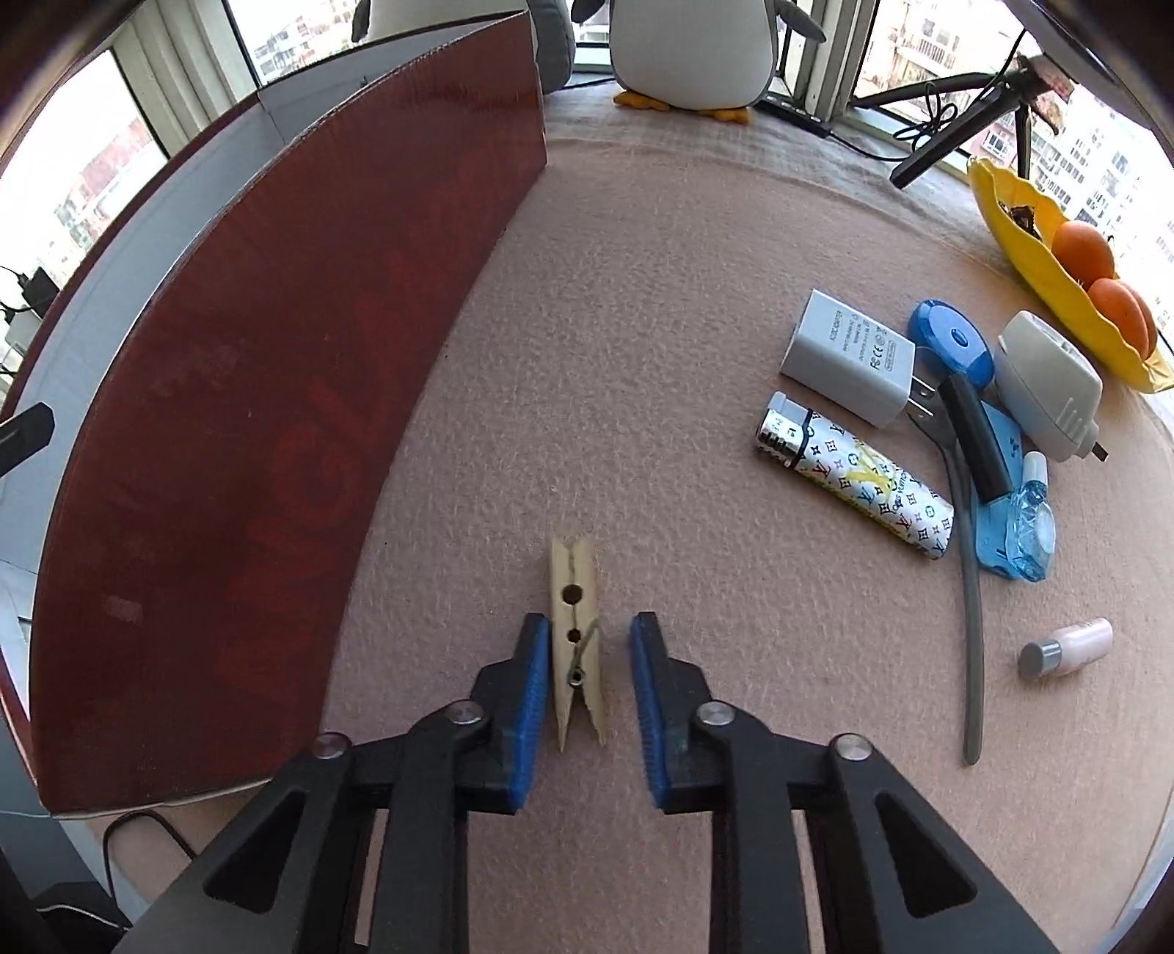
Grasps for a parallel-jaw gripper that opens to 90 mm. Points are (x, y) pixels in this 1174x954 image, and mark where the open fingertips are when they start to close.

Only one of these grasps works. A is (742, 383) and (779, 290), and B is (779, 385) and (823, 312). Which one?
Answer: B

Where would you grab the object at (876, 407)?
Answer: [[777, 305], [913, 385]]

